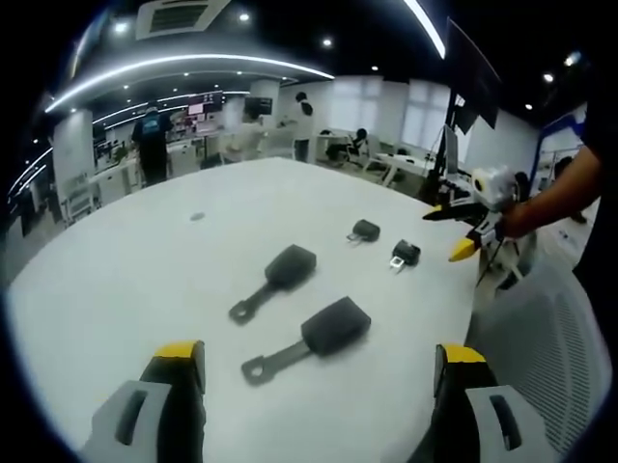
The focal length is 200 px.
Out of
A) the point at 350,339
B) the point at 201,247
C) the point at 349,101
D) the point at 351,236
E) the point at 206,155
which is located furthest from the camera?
the point at 349,101

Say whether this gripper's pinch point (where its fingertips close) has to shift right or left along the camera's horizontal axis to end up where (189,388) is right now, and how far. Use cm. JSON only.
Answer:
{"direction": "left", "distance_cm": 5.4}

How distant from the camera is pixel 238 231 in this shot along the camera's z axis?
1.370 feet

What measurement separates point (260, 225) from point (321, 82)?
691.2 cm

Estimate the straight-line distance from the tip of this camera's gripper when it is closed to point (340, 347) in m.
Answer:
0.128

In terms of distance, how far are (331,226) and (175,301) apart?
362 mm

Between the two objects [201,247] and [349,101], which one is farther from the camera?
[349,101]

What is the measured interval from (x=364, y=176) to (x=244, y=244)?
3.412 m

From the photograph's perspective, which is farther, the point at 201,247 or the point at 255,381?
the point at 201,247

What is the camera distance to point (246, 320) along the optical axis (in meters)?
0.242

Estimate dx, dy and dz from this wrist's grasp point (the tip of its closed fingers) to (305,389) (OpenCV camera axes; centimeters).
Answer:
(-1.7, 9.0, 6.2)

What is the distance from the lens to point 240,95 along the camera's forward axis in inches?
184.93

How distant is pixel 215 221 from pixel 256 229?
113 millimetres

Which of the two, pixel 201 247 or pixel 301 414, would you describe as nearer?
pixel 301 414

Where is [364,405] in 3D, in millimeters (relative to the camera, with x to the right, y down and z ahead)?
(49, 166, 164)

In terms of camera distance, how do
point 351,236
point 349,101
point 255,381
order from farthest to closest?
1. point 349,101
2. point 351,236
3. point 255,381

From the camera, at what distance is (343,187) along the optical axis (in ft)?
2.444

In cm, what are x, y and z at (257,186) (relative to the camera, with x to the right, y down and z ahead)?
(-21.5, -21.6, 67.5)

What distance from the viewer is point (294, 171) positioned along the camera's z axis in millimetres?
898

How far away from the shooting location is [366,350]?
22.3 cm

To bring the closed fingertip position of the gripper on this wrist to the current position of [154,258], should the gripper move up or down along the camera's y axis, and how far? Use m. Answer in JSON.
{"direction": "up", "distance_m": 0.037}

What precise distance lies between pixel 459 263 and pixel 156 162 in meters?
2.540

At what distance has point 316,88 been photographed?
16.911 feet

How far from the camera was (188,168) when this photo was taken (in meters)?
2.254

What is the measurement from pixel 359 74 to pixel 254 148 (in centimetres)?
421.6

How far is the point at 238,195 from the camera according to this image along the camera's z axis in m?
0.592

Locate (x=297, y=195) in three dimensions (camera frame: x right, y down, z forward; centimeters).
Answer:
(-6.4, -16.7, 62.9)
